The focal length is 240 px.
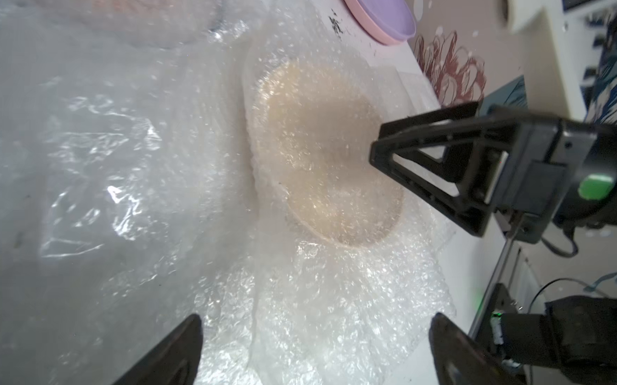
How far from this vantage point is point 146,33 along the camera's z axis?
0.196 metres

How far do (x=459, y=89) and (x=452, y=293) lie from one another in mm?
479

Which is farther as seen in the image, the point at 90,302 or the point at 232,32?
the point at 232,32

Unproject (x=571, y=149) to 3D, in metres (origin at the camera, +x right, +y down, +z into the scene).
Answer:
(0.127, -0.020, 0.110)

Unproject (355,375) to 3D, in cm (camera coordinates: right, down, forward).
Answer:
(4.2, 15.0, 20.7)

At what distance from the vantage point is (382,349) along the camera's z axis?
0.233 m

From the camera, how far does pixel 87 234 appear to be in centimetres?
14.0

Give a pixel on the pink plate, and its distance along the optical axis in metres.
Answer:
[361, 21], 0.428 metres

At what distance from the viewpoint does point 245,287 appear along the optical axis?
179 millimetres

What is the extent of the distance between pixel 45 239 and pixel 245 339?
128mm

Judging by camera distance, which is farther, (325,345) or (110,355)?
(325,345)

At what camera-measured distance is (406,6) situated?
1.702 feet

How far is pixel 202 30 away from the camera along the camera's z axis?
9.05 inches

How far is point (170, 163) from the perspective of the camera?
177 millimetres

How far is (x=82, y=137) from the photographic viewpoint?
0.153 meters

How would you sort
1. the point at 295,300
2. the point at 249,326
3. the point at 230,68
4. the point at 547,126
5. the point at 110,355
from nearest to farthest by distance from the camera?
1. the point at 547,126
2. the point at 110,355
3. the point at 249,326
4. the point at 295,300
5. the point at 230,68

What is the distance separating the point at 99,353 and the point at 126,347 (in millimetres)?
11
